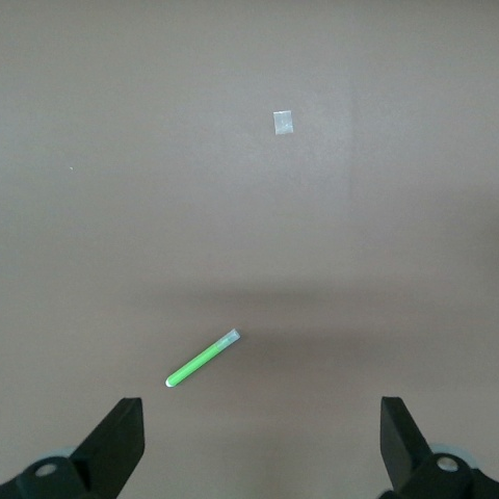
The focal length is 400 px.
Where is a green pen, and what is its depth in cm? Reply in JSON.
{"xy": [233, 335], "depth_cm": 58.6}
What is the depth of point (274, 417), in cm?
61.2
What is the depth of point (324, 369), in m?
0.598
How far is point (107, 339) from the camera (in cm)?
60.0
